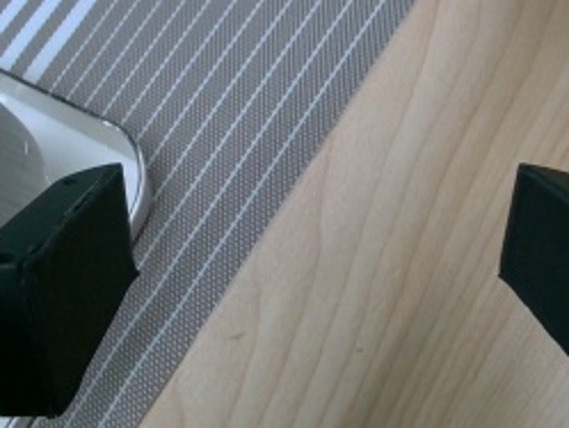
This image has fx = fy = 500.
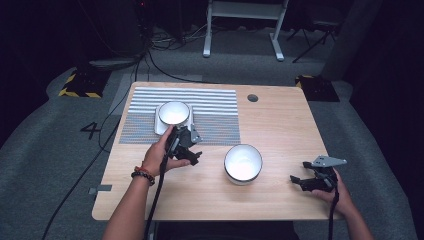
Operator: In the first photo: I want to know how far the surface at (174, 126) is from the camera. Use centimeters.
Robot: Along the camera's viewing axis, the surface at (174, 126) is 22 centimeters out.
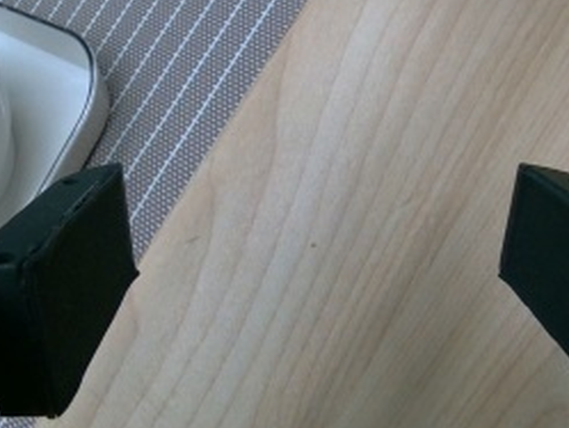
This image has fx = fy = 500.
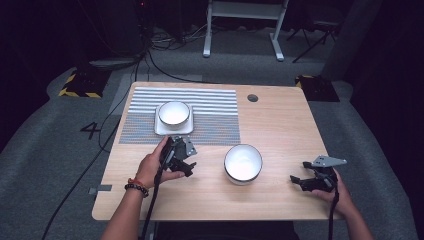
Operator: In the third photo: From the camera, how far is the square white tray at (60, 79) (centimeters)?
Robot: From where the picture was taken, the square white tray at (60, 79) is about 21 centimeters away.
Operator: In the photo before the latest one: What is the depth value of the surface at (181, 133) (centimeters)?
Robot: The range from the camera to the surface at (181, 133) is 19 centimeters.
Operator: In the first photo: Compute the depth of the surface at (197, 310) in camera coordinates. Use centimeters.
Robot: The image puts the surface at (197, 310) at a depth of 19 centimeters.
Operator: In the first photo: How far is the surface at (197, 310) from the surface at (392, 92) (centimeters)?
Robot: The segment joining the surface at (197, 310) and the surface at (392, 92) has a length of 11 centimeters.
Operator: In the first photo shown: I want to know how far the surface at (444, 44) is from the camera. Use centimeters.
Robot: The surface at (444, 44) has a depth from the camera of 19 centimeters.
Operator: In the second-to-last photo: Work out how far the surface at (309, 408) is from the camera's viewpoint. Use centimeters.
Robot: The depth of the surface at (309, 408) is 15 centimeters.
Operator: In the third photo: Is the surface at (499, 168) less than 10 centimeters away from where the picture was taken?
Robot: Nope.
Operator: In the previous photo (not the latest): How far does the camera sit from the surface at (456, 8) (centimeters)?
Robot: Seen from the camera, the surface at (456, 8) lies at a depth of 17 centimeters.
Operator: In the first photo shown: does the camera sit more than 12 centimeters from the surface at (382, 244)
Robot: Yep.
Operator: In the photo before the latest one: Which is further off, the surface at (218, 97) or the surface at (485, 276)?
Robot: Between the surface at (218, 97) and the surface at (485, 276), the object deeper in the scene is the surface at (218, 97).
